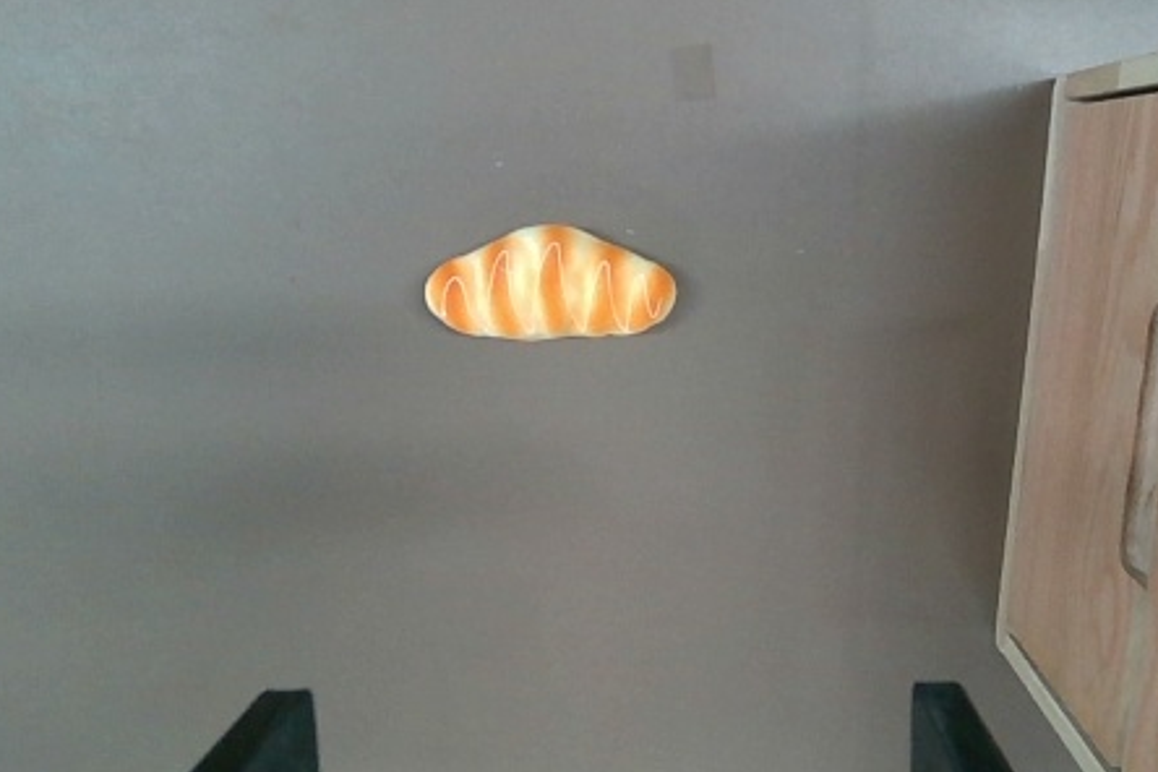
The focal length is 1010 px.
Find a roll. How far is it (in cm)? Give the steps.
Pixel: (551, 288)
Endpoints: (426, 282), (674, 282)
Size in pixels = 674 - 426 = 248 px
Actual size ≈ 13.5 cm
Depth = focal length · actual size / size in pixels = 1010 · 13.5 / 248 = 55.0 cm
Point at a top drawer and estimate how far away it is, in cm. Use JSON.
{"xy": [1146, 473], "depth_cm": 44.1}
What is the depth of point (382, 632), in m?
0.609
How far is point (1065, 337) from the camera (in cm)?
53.8
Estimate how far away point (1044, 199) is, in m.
0.574
